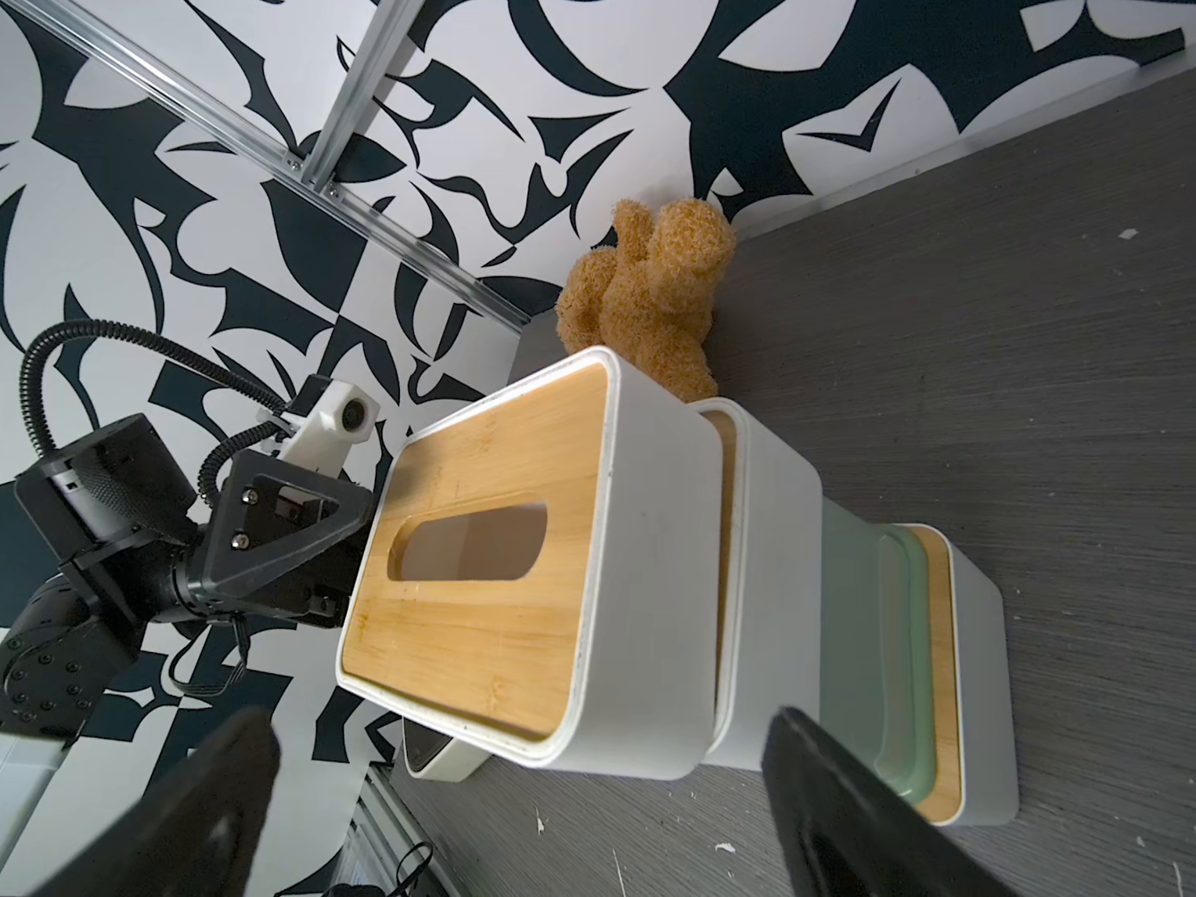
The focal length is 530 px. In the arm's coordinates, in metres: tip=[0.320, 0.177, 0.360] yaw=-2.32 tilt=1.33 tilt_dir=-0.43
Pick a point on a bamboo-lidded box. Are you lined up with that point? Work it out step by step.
Bamboo-lidded box: at (531, 621)
Where the gripper would land if lowered vertically: (1080, 857)
Gap right in the picture ≈ -0.041 m
Gap up in the picture ≈ 0.041 m
Picture right, in the arm's axes = (cos(yaw), sin(yaw)) = (cos(-2.32), sin(-2.32)) = (-0.681, -0.732)
Picture up, in the arm's axes = (-sin(yaw), cos(yaw)) = (0.732, -0.681)
Move = gap right × picture right + gap up × picture up = -0.041 × (-0.681, -0.732) + 0.041 × (0.732, -0.681) = (0.058, 0.002) m
New position = tip + move = (0.320, 0.177) + (0.058, 0.002) = (0.378, 0.179) m
Length of the move = √(0.058² + 0.002²) = 0.058 m
Lined up (within 0.02 m)? 0.058 ≥ 0.02, so no
